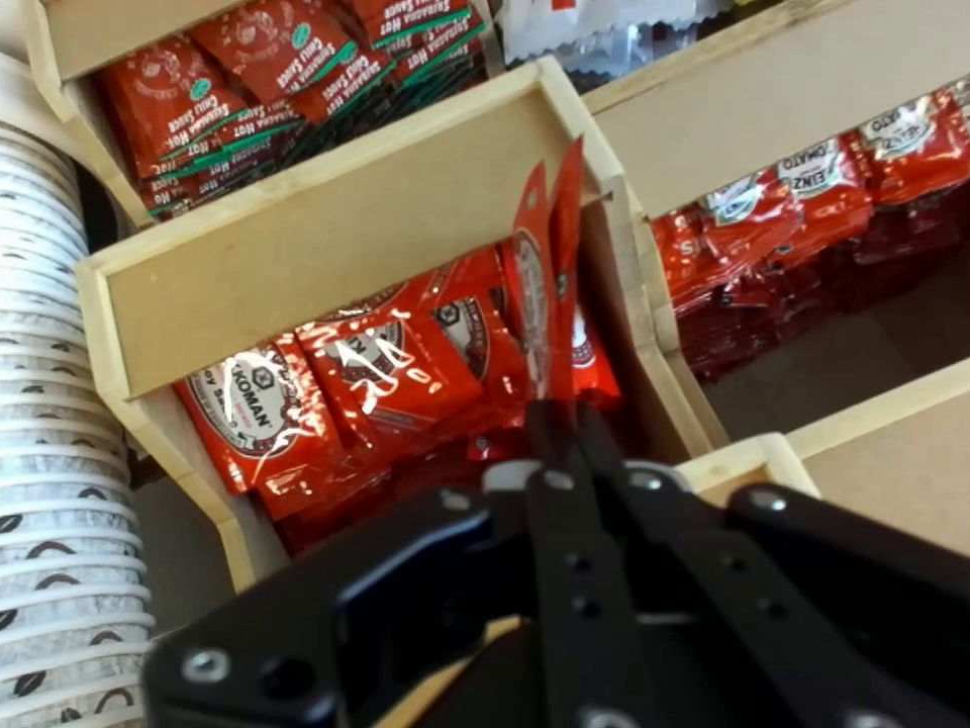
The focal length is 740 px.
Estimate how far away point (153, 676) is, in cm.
8.1
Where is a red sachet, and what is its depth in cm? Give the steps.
Position in the image: (923, 153)
Endpoints: (871, 165), (967, 130)
Apparent size = sqrt((967 - 871)**2 + (165 - 130)**2) = 102 px
Physical size ~ 3.4 cm
Distance from the camera = focal length * physical size / apparent size = 740 * 3.4 / 102 = 24.7 cm
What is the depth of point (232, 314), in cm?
22.2
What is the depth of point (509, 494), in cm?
13.1
